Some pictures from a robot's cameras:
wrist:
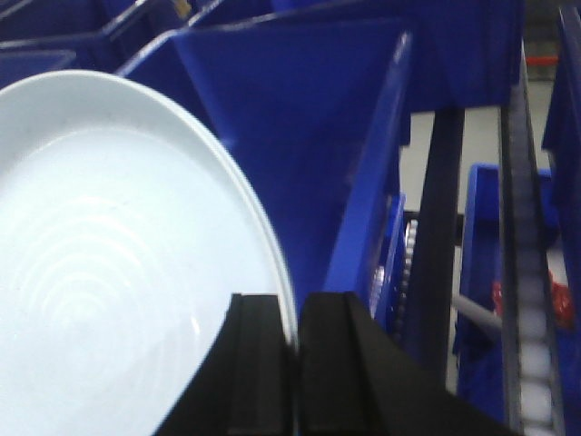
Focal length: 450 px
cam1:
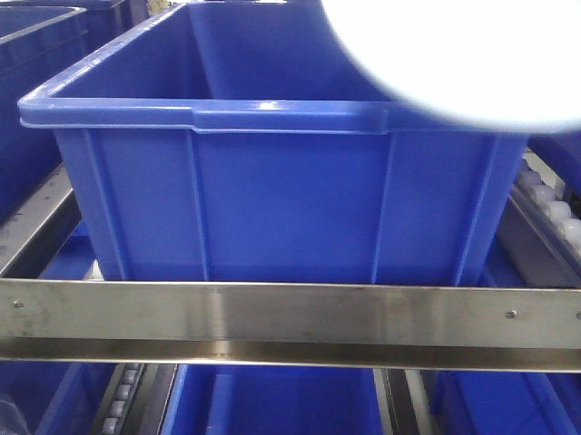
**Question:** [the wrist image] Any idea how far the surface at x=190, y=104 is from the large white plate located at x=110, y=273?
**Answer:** approximately 538 mm

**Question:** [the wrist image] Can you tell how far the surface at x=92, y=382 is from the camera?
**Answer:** approximately 161 mm

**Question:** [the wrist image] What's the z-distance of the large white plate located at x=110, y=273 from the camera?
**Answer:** approximately 161 mm

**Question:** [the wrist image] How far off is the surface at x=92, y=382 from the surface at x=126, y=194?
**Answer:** approximately 68 mm

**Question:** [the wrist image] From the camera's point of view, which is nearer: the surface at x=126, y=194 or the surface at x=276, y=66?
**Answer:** the surface at x=126, y=194

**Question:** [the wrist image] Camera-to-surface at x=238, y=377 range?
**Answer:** approximately 84 mm

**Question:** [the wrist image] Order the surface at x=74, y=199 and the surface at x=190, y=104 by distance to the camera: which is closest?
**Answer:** the surface at x=74, y=199

